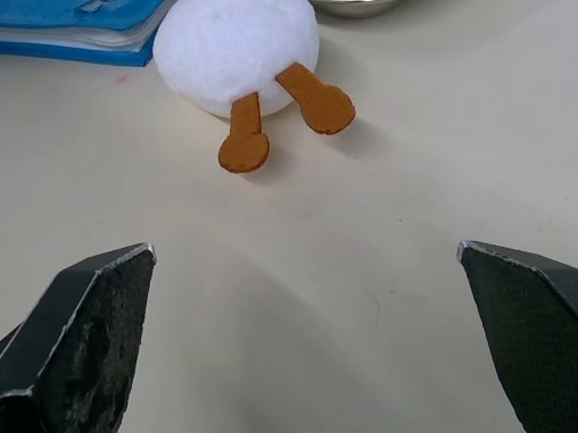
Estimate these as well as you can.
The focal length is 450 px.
Does the gap between the lens and point (330, 332) exceed 28cm?
No

Tell me how far into the scene point (316, 47) sits, measured from the camera. (Unit: cm) Round it.
19cm

Length of the straight line joining point (257, 214) and point (330, 332) (cm)? Round it.
5cm

